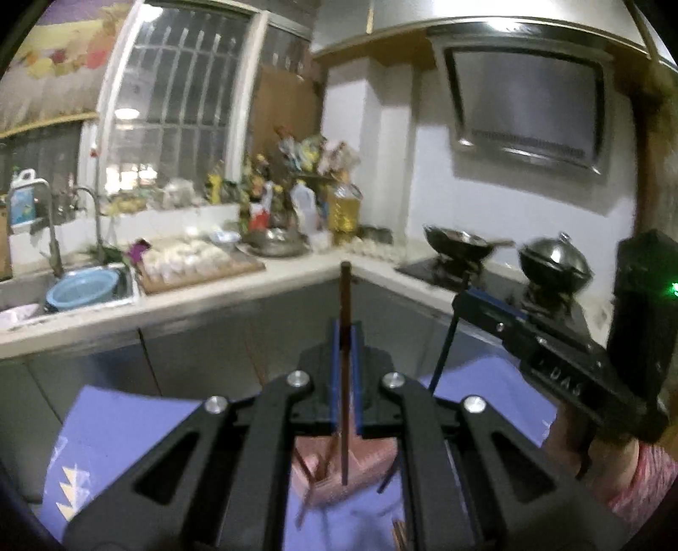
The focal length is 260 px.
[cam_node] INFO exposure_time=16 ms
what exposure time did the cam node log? 16 ms
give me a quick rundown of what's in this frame A wrist-camera view of a kitchen with a black gripper in front, a pink basket on a blue cloth, and a counter behind with a sink, bottles and a stove.
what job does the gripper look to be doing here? It seems to be handling a chopstick-like stick over a pink basket, with other sticks in and around it.
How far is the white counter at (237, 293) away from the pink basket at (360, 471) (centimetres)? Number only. 55.7
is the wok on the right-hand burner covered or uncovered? It's covered with a lid.
